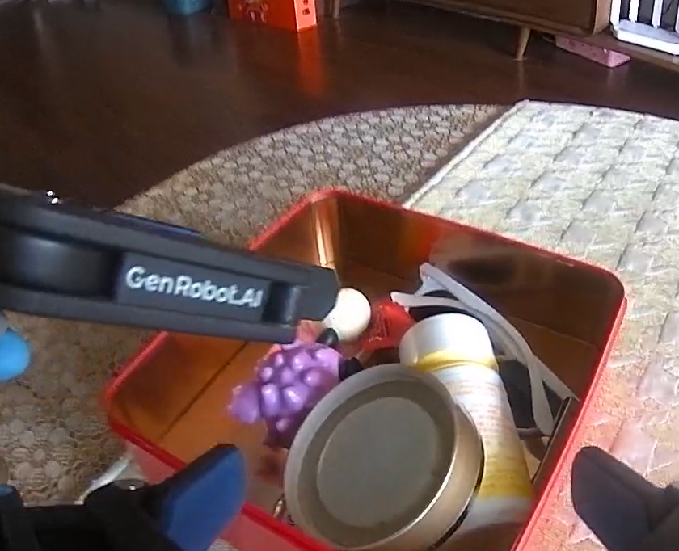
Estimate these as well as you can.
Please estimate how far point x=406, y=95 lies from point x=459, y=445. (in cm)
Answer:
about 161.8 cm
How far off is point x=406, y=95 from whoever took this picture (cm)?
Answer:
about 170.0 cm
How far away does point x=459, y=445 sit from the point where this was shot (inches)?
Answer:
about 7.8 in
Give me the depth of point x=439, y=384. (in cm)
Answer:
about 21.5 cm
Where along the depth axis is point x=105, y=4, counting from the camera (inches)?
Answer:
about 129.3 in
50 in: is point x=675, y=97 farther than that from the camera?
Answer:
yes
